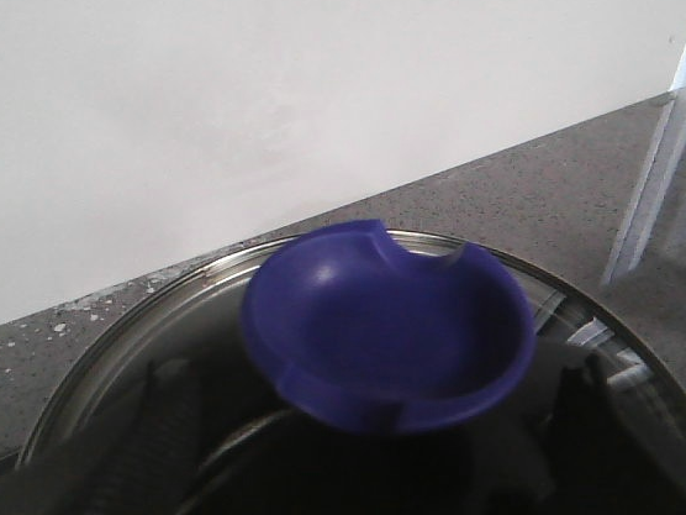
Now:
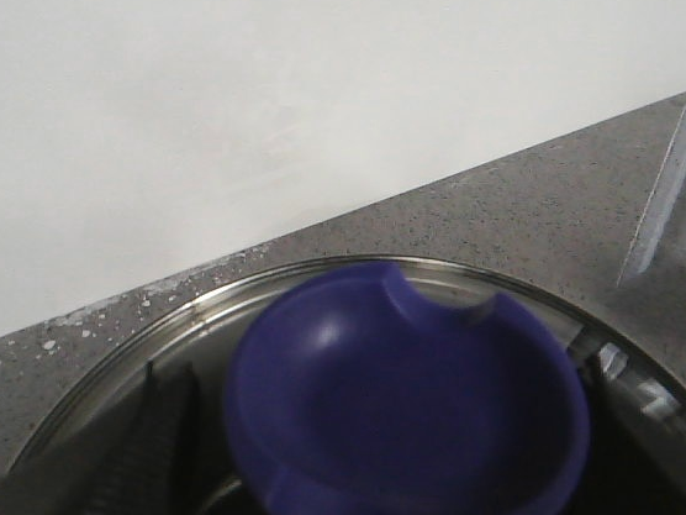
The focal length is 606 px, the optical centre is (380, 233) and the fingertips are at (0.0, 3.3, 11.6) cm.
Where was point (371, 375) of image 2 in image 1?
[359, 306]
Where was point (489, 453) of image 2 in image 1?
[454, 361]
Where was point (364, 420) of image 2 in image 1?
[353, 339]
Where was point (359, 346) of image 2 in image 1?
[350, 284]
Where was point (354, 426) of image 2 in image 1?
[345, 343]
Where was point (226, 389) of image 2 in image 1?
[243, 311]
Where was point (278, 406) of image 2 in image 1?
[283, 326]
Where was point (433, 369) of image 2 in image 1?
[411, 302]
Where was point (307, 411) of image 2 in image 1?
[307, 331]
